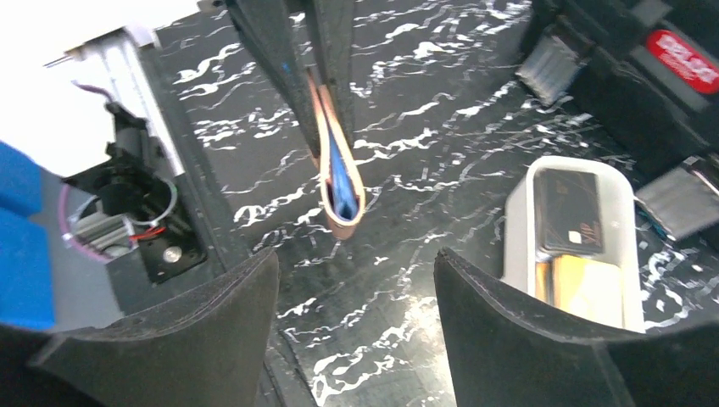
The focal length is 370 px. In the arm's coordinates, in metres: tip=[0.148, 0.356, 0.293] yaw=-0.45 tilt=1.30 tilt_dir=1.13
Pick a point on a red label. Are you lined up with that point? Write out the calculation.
Red label: at (667, 47)
Spot straight below the gripper: (364, 330)
Gap right in the picture: about 0.309 m
Gap up in the picture: about 0.247 m
Picture right, in the arm's axes = (cos(yaw), sin(yaw)) = (cos(-0.45), sin(-0.45)) = (0.900, -0.435)
Picture up, in the arm's axes = (-sin(yaw), cos(yaw)) = (0.435, 0.900)
Move = gap right * picture right + gap up * picture up = 0.309 * (0.900, -0.435) + 0.247 * (0.435, 0.900) = (0.386, 0.088) m
Goal = tip + move = (0.148, 0.356) + (0.386, 0.088) = (0.534, 0.444) m
Length of the move = sqrt(0.386^2 + 0.088^2) = 0.396 m
Lined up (within 0.02 m)? 0.396 >= 0.02, so no
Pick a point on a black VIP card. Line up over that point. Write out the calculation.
Black VIP card: at (567, 214)
Spot straight below the gripper: (364, 330)
Gap right in the picture: about 0.209 m
Gap up in the picture: about 0.101 m
Picture right, in the arm's axes = (cos(yaw), sin(yaw)) = (cos(-0.45), sin(-0.45)) = (0.900, -0.435)
Picture up, in the arm's axes = (-sin(yaw), cos(yaw)) = (0.435, 0.900)
Move = gap right * picture right + gap up * picture up = 0.209 * (0.900, -0.435) + 0.101 * (0.435, 0.900) = (0.232, 0.000) m
Goal = tip + move = (0.148, 0.356) + (0.232, 0.000) = (0.380, 0.356) m
Length of the move = sqrt(0.232^2 + 0.000^2) = 0.232 m
Lined up to begin with (within 0.02 m)? 0.232 >= 0.02, so no
